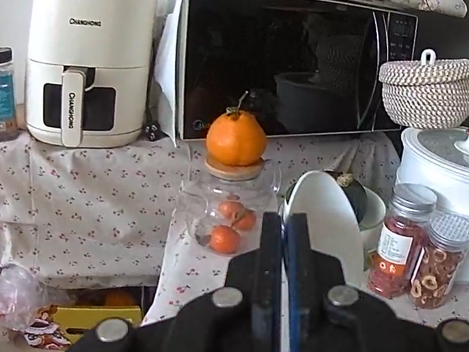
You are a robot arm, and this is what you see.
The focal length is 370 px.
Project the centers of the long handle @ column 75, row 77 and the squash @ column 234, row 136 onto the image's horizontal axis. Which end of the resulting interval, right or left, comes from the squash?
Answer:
right
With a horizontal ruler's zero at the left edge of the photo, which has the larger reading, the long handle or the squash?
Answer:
the squash
